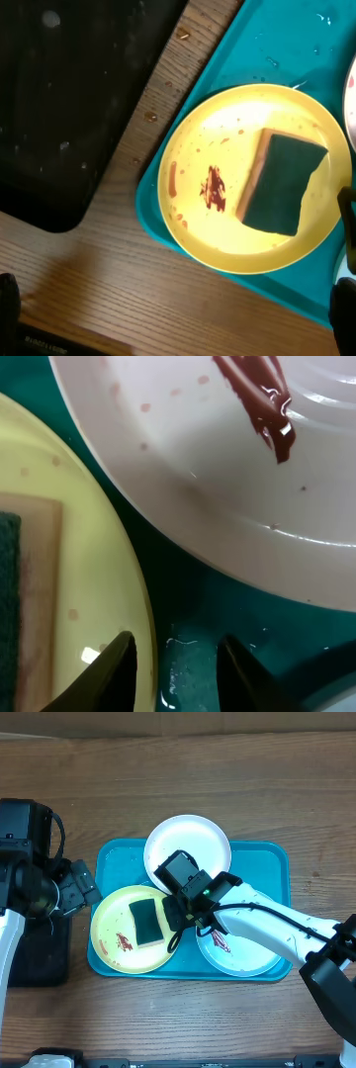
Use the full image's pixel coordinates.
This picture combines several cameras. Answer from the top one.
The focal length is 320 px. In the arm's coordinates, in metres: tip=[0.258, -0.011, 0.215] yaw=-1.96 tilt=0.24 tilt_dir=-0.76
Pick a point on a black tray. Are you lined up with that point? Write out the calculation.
Black tray: pixel (6, 89)
Going straight down, the gripper lands at: (154, 162)
Error right in the picture ≈ -0.131 m
Error up in the picture ≈ 0.066 m
Picture right, in the arm's axes = (cos(yaw), sin(yaw)) = (cos(-1.96), sin(-1.96)) = (-0.379, -0.925)
Picture up, in the arm's axes = (-sin(yaw), cos(yaw)) = (0.925, -0.379)
Move = error right × picture right + error up × picture up = -0.131 × (-0.379, -0.925) + 0.066 × (0.925, -0.379) = (0.111, 0.096) m
Goal = tip + move = (0.258, -0.011) + (0.111, 0.096) = (0.369, 0.085) m
Distance to move = √(0.111² + 0.096²) = 0.147 m
Lined up (within 0.02 m)? 0.147 ≥ 0.02, so no
